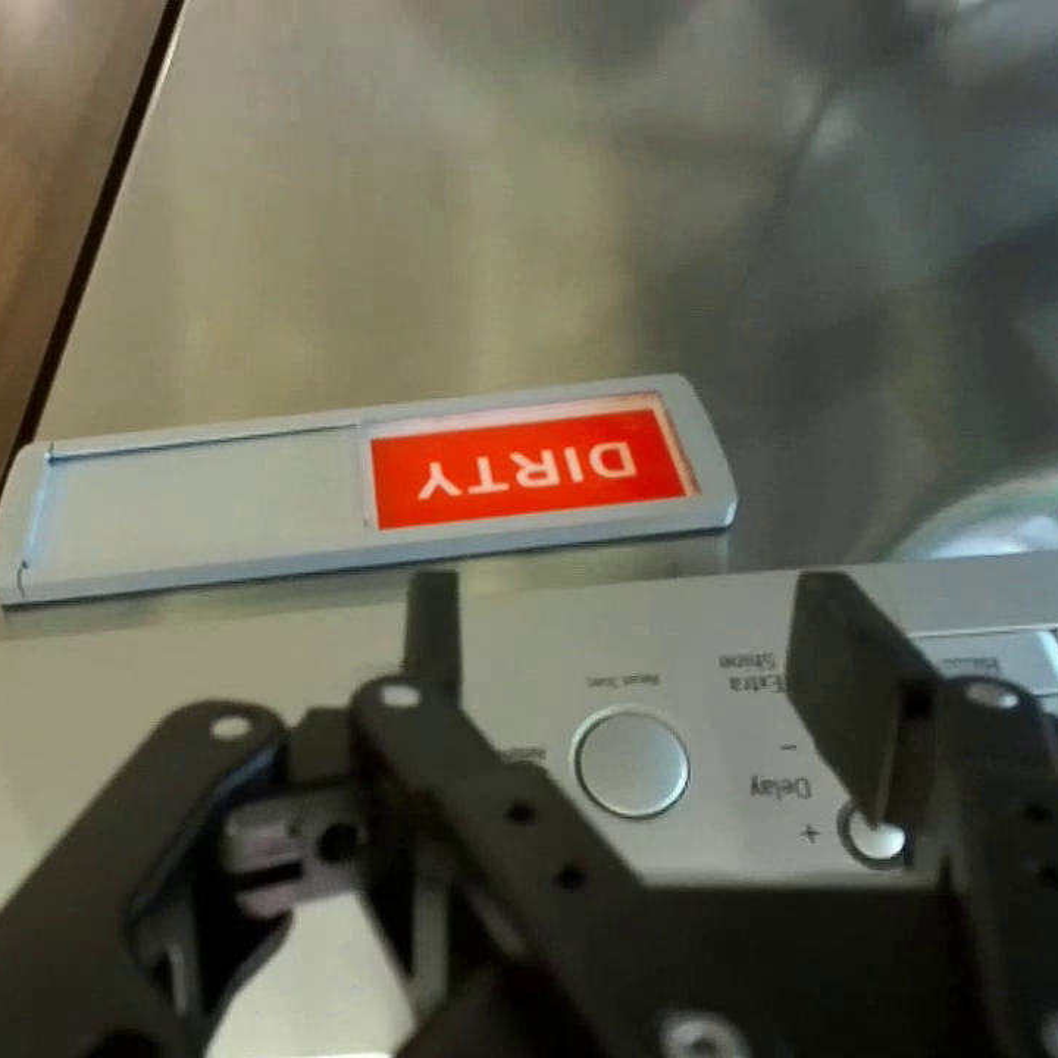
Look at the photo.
Operator: Width across the large round button, please.
Robot: 2.1 cm
Operator: If you measured from the camera, would the red DIRTY sign or the large round button be closer?
Robot: The large round button
Operator: How far apart are the large round button at (632, 763) and the red DIRTY sign at (532, 469) in real space, point to point?
Robot: 8.7 cm
